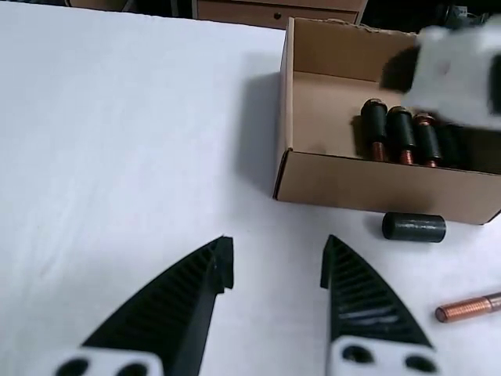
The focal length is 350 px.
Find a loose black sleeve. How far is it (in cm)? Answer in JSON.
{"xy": [413, 227], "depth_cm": 22.7}
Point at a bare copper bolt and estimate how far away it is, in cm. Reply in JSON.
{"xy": [470, 308], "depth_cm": 20.8}
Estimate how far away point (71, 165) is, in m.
0.254
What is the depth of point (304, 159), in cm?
21.1
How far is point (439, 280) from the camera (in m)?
0.224
